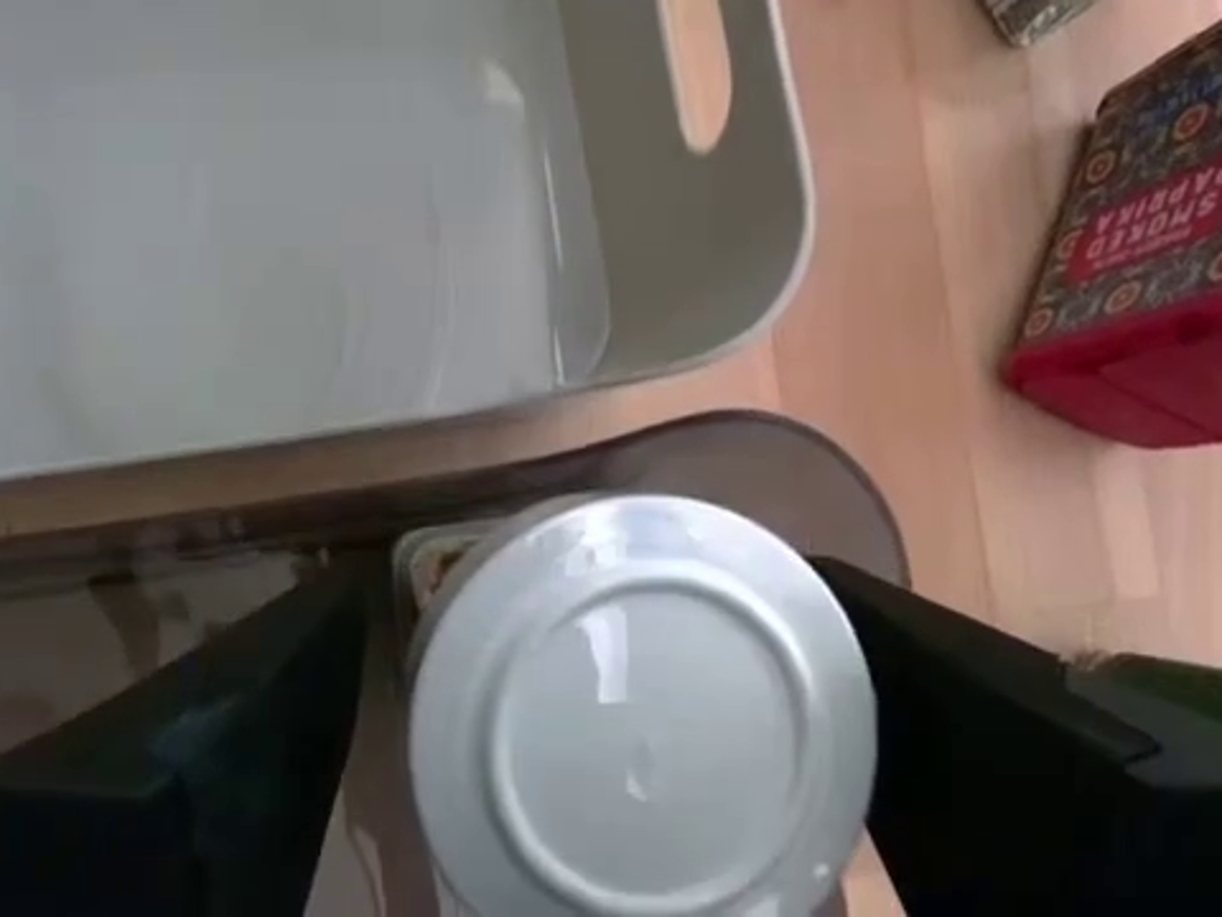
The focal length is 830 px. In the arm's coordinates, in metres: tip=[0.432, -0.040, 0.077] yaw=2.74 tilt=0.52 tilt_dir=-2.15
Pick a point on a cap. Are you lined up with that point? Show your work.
Cap: pixel (637, 704)
Going straight down, the gripper lands at: (583, 594)
Error right in the picture ≈ -0.001 m
Error up in the picture ≈ -0.009 m
Picture right, in the arm's axes = (cos(yaw), sin(yaw)) = (cos(2.74), sin(2.74)) = (-0.920, 0.391)
Picture up, in the arm's axes = (-sin(yaw), cos(yaw)) = (-0.391, -0.920)
Move = error right × picture right + error up × picture up = -0.001 × (-0.920, 0.391) + (-0.009) × (-0.391, -0.920) = (0.004, 0.008) m
New position = tip + move = (0.432, -0.040) + (0.004, 0.008) = (0.436, -0.032) m
Distance to move = √(0.004² + 0.008²) = 0.009 m
Lined up (within 0.02 m)? 0.009 < 0.02, so yes
